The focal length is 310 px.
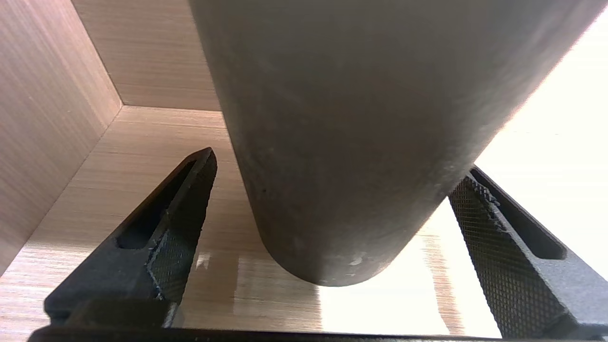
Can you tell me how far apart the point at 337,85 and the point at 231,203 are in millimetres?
99

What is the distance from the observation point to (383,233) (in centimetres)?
7.5

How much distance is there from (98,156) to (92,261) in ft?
0.323

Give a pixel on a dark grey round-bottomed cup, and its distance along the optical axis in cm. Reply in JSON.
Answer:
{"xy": [342, 142], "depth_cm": 4.8}

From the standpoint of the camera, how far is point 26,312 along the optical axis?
99mm

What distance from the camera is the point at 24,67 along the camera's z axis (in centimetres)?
11.0

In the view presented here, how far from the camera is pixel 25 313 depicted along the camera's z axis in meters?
0.099

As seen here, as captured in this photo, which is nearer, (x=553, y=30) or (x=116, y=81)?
(x=553, y=30)

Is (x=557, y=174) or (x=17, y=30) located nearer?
(x=17, y=30)

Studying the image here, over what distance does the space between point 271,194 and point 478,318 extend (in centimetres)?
8.5

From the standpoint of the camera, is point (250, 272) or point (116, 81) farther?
point (116, 81)

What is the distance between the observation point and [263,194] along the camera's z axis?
0.244 feet

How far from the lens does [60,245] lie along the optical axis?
0.376 feet

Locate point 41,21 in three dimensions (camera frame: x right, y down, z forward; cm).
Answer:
(-9.9, -5.8, 11.6)

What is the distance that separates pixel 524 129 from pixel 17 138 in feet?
0.739

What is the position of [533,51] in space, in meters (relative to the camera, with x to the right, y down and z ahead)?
(0.028, -0.015, 0.037)

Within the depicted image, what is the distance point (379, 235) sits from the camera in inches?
2.95

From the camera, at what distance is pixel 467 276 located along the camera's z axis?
11.2cm
